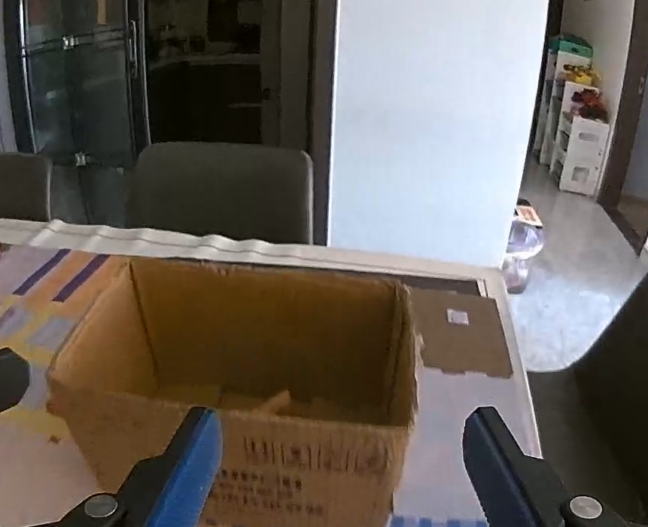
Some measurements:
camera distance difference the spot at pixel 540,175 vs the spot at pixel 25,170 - 266.0cm
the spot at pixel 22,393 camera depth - 11.3cm
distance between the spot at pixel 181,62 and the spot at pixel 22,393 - 371.8cm
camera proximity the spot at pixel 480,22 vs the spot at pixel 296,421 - The spot at pixel 296,421
